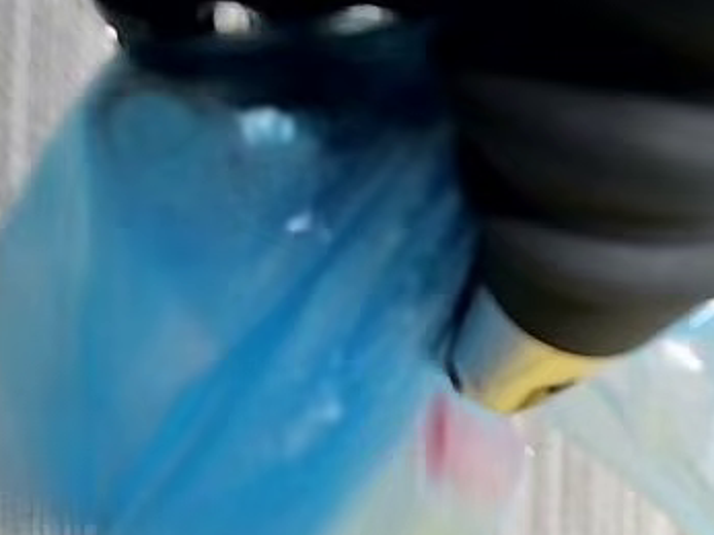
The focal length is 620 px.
1. Report the depth value at the point at (418,149). (in centimeters)
8.7
2. Report the depth value at the bag near (254,453). (in centimeters)
11.4
3. Report the depth value at the point at (105,379). (in centimeters)
12.4
